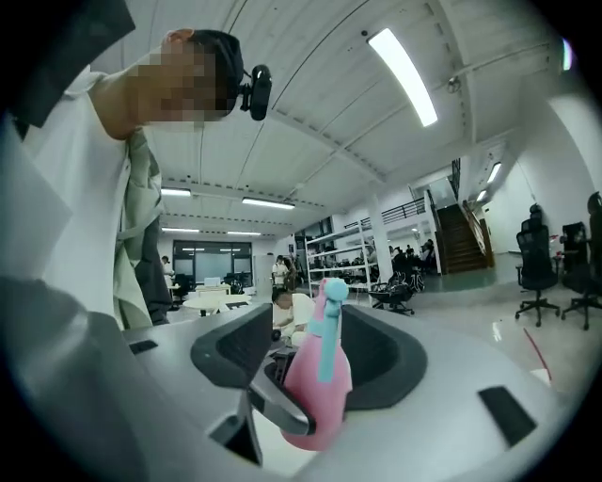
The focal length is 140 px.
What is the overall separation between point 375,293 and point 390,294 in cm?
24.7

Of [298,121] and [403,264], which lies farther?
[403,264]

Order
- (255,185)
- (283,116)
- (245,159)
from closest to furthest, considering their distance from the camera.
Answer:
(283,116)
(245,159)
(255,185)

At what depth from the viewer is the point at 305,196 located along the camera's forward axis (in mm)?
3424

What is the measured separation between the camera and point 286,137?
1.700 m

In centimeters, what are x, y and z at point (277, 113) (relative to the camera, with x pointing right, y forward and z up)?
(-30.9, 128.5, 139.6)

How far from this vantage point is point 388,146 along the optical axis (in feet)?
6.229

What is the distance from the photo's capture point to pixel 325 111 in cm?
133.7

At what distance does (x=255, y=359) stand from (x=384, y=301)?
2.649 m

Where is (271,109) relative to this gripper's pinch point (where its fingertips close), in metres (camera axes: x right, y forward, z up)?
(-0.361, 1.134, 1.472)

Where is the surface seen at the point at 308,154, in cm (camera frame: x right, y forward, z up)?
(5.6, 207.9, 131.7)

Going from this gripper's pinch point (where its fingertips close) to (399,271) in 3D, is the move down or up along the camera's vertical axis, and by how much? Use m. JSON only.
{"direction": "down", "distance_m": 0.586}

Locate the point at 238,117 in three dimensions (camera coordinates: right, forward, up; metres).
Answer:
(-0.763, 1.264, 1.392)

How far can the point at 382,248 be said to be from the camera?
2791 mm

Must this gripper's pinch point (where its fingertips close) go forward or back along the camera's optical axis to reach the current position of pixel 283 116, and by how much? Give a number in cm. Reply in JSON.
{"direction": "forward", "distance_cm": 122.8}

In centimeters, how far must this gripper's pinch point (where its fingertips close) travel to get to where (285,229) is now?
470.0

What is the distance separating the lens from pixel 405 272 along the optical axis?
2252 millimetres

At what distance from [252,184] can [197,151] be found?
48.82 inches

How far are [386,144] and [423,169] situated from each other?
1.046 m

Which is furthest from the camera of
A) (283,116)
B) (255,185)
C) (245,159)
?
(255,185)

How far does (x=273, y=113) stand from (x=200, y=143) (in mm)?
1094

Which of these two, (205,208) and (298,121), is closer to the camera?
(298,121)

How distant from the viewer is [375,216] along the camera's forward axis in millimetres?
2951

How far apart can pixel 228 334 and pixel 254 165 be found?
257.0 centimetres

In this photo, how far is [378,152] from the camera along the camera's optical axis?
207.5cm

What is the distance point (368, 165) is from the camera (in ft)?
7.908

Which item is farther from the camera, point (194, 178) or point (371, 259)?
point (371, 259)
